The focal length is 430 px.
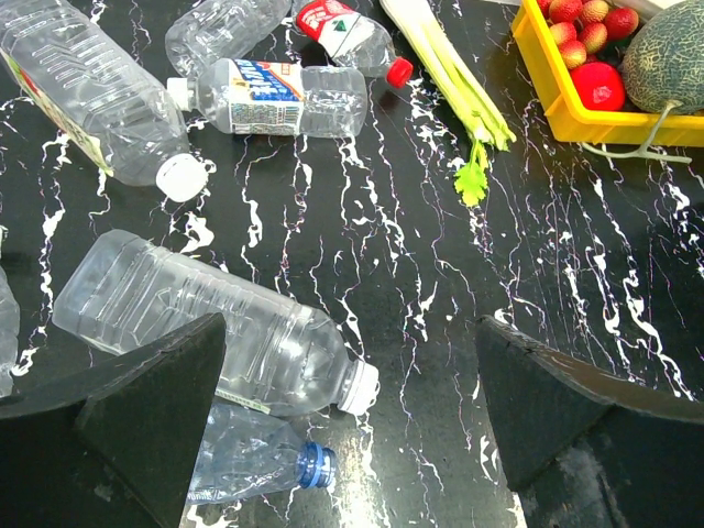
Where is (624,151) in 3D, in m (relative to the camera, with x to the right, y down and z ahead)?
(0.368, -0.159, 0.577)

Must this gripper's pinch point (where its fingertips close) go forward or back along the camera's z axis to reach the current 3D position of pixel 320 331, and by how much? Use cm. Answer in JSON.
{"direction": "forward", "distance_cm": 16.5}

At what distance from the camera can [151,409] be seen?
9.6 cm

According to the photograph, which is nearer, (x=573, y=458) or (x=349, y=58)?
(x=573, y=458)

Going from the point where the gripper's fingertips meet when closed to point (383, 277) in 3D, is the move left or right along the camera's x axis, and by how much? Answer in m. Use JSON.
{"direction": "right", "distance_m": 0.031}

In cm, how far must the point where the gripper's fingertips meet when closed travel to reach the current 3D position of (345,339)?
24.8

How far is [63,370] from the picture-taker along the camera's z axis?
1.096 ft

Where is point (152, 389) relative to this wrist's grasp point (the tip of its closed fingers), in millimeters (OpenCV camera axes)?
(-44, 8, -53)

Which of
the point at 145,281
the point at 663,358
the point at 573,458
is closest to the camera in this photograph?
the point at 573,458

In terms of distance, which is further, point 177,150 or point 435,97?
point 435,97

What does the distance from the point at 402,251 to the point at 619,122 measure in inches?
12.66

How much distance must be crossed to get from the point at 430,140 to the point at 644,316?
12.31 inches

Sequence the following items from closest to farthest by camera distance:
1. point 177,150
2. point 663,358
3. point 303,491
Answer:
point 303,491, point 177,150, point 663,358

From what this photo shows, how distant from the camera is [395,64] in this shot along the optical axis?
1.648 feet

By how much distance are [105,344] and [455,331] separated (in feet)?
0.978

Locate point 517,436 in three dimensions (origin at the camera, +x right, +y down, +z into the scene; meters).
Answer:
(0.042, 0.043, 0.109)

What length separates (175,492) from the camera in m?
0.109

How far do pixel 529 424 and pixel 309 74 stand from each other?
0.412 metres

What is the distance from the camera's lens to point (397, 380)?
38.7 centimetres

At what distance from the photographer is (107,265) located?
297mm

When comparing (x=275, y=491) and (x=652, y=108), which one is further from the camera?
(x=652, y=108)

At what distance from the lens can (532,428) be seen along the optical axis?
0.100m

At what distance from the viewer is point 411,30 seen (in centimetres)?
55.2

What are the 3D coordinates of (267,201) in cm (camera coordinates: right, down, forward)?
(-8.6, -6.7, 43.3)

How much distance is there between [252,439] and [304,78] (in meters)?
0.336

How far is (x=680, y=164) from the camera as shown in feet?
1.948

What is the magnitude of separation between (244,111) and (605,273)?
1.409 feet
